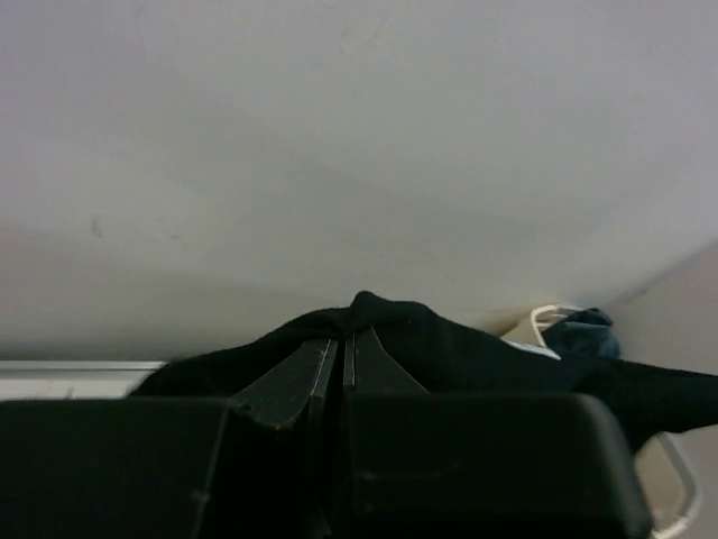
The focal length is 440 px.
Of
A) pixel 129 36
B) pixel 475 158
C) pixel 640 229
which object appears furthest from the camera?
pixel 640 229

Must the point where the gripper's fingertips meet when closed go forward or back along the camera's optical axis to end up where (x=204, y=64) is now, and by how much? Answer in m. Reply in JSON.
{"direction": "forward", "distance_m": 0.142}

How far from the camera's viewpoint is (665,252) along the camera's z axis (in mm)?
727

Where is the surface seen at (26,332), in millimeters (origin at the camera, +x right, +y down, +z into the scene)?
(-368, 63, 475)

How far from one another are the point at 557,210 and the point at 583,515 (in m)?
0.567

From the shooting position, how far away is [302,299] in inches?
22.22

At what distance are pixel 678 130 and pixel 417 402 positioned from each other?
0.573 m

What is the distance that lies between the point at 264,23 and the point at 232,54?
3.0 centimetres

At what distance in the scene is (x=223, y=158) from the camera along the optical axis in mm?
356

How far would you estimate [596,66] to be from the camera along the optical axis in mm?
373

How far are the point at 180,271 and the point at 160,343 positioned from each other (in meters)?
0.155

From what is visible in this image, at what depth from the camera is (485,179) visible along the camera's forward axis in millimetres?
458

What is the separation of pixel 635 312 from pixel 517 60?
27.61 inches

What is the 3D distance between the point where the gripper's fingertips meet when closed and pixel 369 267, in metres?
0.395

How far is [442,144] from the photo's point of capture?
40.4cm

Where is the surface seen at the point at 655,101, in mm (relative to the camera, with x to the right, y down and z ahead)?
(288, -170, 424)

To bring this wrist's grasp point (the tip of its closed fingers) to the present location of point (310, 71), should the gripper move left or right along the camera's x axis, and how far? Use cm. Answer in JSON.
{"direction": "left", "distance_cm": 3.2}

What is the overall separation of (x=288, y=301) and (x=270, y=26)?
1.114ft

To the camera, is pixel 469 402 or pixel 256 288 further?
pixel 256 288

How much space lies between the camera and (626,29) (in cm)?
35.0

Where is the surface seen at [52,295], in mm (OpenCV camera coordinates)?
(-313, 20, 438)

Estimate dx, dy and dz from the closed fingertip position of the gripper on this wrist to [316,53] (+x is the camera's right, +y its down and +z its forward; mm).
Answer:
(-26, -172, 156)

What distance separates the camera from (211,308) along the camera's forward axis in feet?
1.729

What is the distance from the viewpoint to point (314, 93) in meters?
0.330

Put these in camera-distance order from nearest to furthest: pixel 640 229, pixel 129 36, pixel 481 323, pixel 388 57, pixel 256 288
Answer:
pixel 129 36
pixel 388 57
pixel 256 288
pixel 640 229
pixel 481 323

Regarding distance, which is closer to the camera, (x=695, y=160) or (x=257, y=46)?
(x=257, y=46)

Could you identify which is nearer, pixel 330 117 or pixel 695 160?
pixel 330 117
